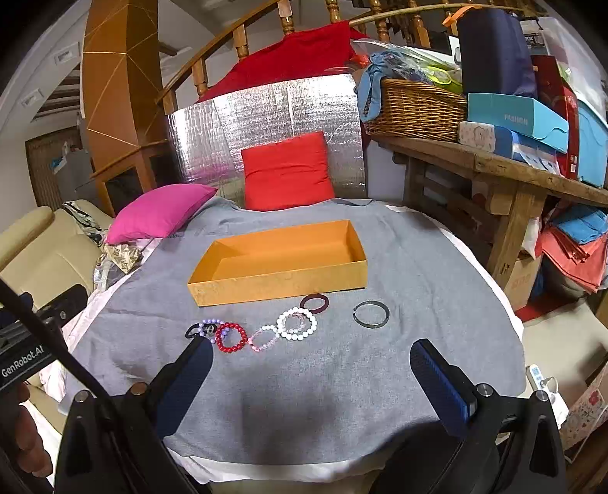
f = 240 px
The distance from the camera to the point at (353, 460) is 19.2 cm.
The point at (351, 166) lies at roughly 116.2 cm from the camera.
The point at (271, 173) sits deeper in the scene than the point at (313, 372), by 76.2 cm.
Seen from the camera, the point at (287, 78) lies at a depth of 94.4 cm.
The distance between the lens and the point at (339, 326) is 37.3 cm.
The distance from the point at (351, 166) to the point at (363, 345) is 101.8 cm.
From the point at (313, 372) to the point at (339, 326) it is 9.5 cm.
